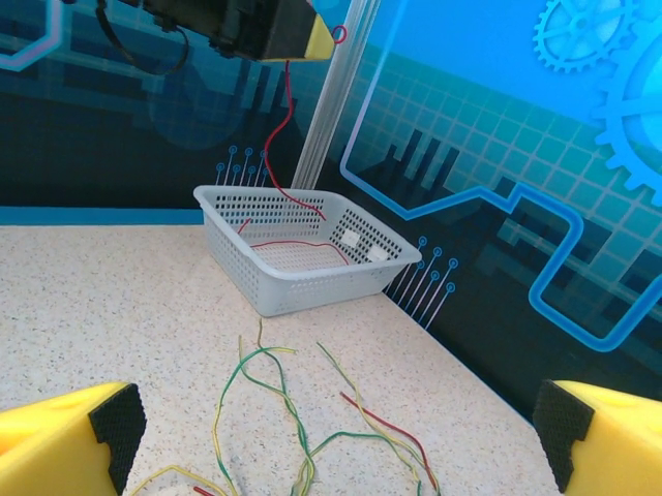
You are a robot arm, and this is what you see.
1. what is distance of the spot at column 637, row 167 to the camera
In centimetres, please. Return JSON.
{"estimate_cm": 51.0}
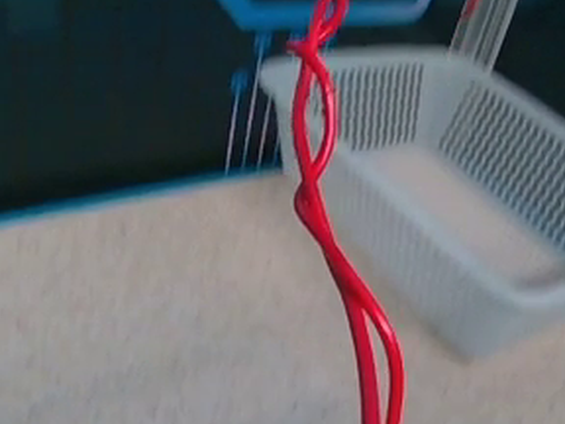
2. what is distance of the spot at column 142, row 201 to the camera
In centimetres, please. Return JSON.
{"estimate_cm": 68.0}
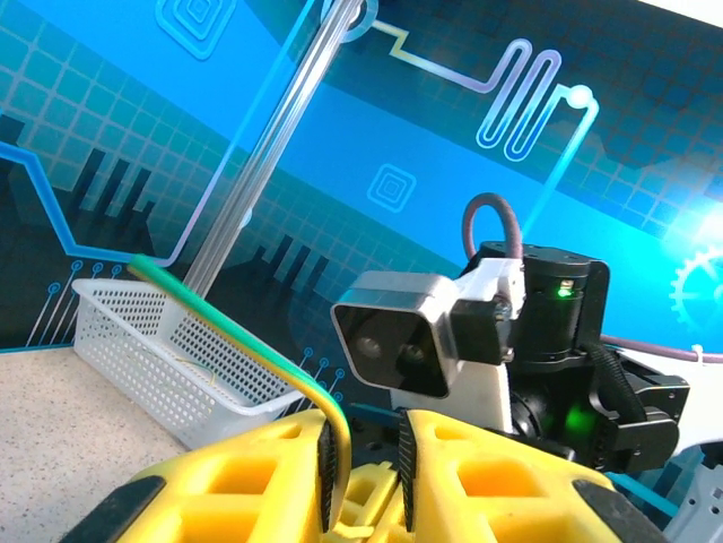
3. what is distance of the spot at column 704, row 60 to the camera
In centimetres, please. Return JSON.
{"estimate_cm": 68.8}
